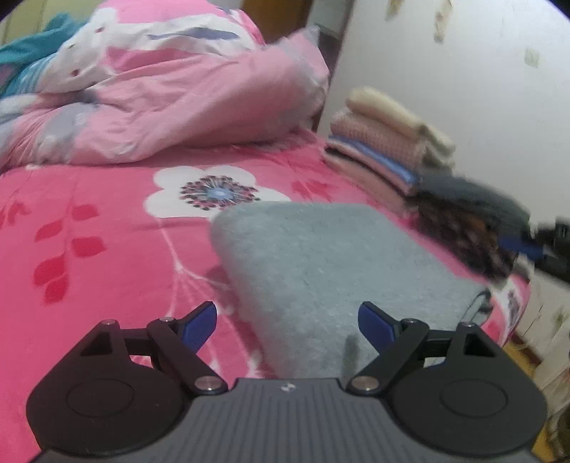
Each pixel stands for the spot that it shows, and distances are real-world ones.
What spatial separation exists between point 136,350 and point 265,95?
1.833 feet

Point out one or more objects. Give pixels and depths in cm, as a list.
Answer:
- dark garment (477, 203): 39.2 cm
- folded grey garment (320, 270): 19.8 cm
- crumpled pink duvet (171, 92): 46.1 cm

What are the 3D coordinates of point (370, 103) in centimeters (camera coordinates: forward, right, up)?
(55.5, 19.8, 33.8)

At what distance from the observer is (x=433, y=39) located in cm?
106.5

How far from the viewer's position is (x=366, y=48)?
1495mm

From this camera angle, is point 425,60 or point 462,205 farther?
point 425,60

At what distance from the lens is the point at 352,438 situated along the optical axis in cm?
4.1

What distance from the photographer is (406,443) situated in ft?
0.125

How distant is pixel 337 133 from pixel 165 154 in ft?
1.461

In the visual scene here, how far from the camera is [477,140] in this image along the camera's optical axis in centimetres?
107.0

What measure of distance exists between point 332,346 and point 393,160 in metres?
0.514

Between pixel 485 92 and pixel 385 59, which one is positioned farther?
pixel 385 59

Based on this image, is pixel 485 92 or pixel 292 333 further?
pixel 485 92

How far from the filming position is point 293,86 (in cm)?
55.3

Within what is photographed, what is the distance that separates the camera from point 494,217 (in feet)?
1.215

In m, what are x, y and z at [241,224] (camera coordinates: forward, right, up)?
(0.215, -0.038, 0.016)

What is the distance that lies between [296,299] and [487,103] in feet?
4.941

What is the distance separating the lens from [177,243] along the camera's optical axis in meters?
0.286
